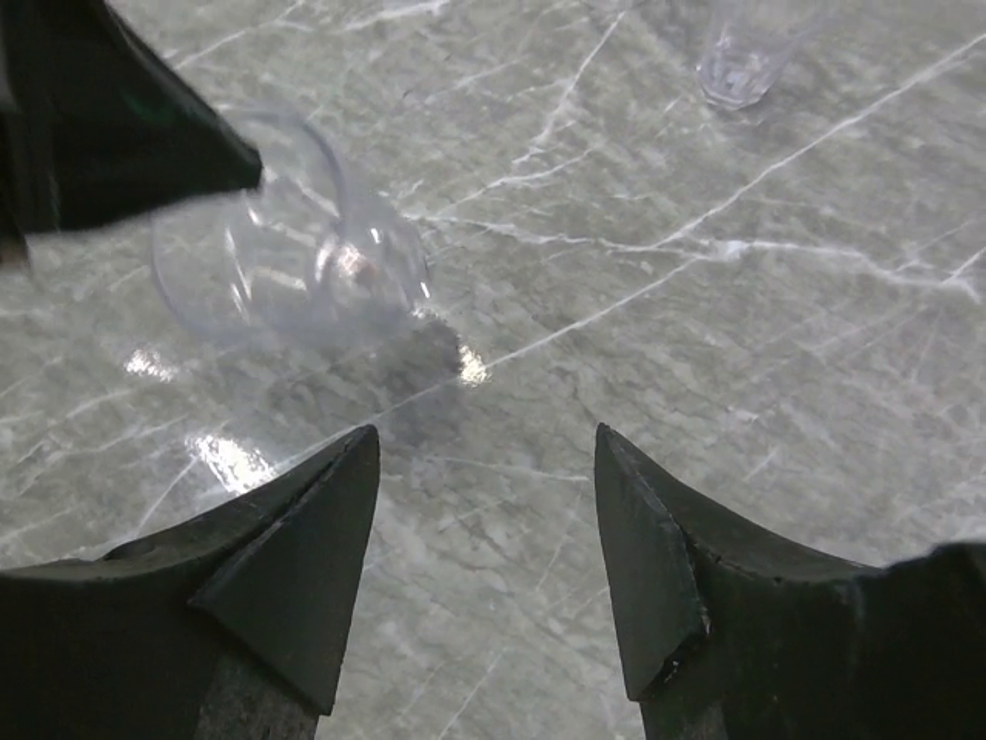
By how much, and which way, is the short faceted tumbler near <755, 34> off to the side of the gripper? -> 173 millimeters right.
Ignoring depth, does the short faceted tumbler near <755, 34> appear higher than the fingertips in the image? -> Yes.
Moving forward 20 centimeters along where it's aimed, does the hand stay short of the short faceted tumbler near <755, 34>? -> Yes.
